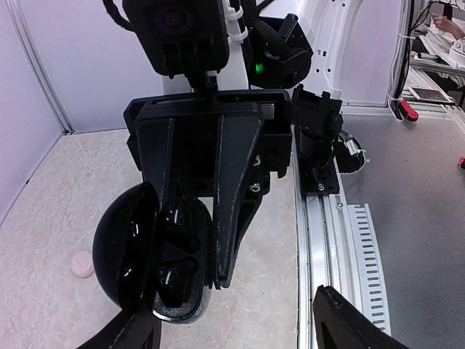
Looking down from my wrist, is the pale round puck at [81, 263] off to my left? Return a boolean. True
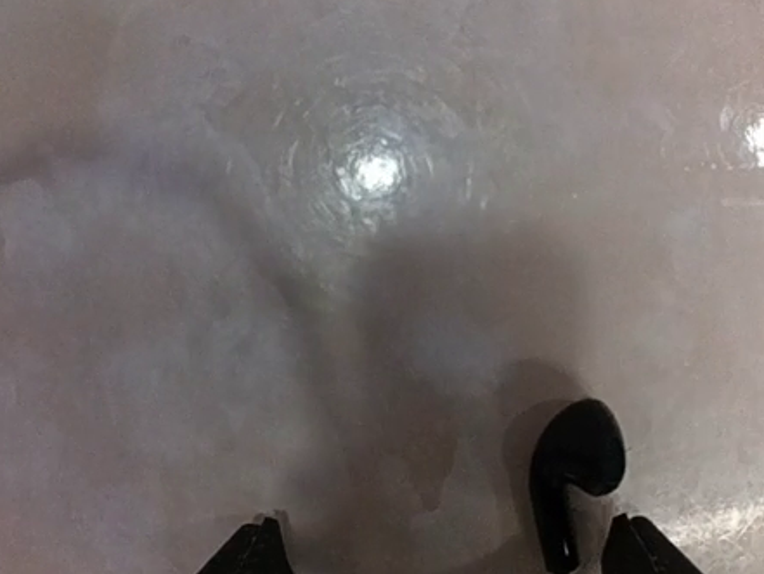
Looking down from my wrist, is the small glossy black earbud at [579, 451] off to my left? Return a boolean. False
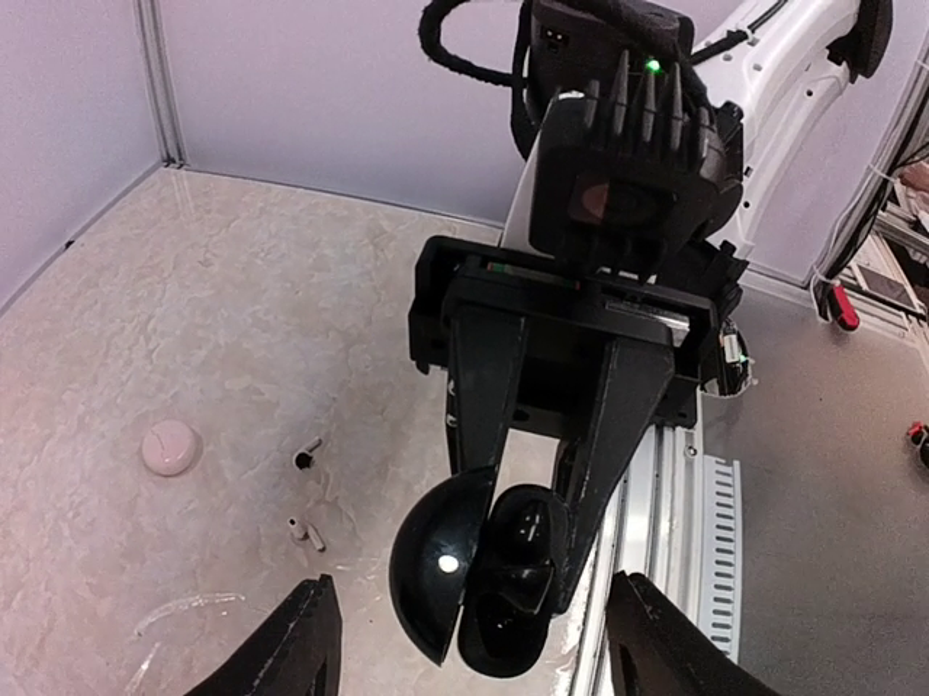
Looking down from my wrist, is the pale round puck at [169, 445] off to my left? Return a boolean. True
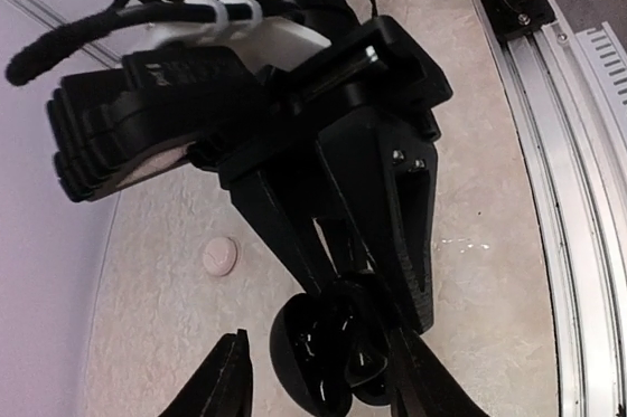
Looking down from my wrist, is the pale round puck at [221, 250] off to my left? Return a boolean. True
